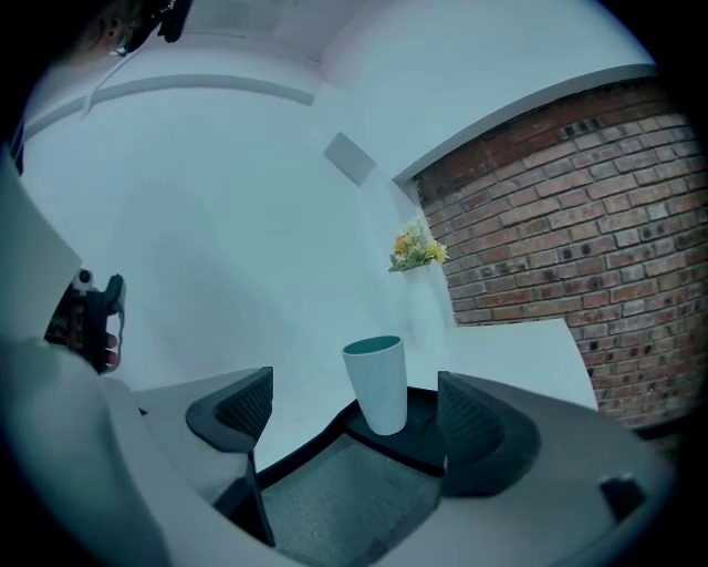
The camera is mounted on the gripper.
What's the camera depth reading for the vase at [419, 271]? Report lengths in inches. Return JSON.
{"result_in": 16.1}
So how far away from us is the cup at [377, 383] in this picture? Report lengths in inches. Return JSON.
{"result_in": 6.9}
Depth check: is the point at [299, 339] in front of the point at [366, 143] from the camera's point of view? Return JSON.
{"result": true}
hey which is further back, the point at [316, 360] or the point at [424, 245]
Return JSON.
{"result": "point at [316, 360]"}
